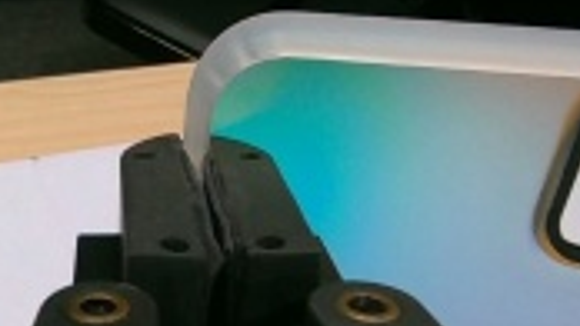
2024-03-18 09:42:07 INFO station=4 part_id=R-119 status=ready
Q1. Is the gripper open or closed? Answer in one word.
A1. Closed

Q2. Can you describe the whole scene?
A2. Two black gripper fingers come up from the bottom of the view and meet around a translucent, rounded rim. The rim borders a surface that fades from teal to pale blue, with part of a dark-edged cutout at the right. Behind it are a white surface, a strip of light wood and a dark area at the top.

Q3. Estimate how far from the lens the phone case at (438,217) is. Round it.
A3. The estimated depth of the phone case at (438,217) from the camera is 16cm.

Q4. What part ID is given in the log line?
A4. The part ID in the log line is R-119.

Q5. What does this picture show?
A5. A black gripper has its jaws around the pale, translucent edge of what looks like a phone case with a blue-green surface.

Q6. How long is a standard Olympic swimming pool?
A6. A standard Olympic swimming pool is 50 metres long.

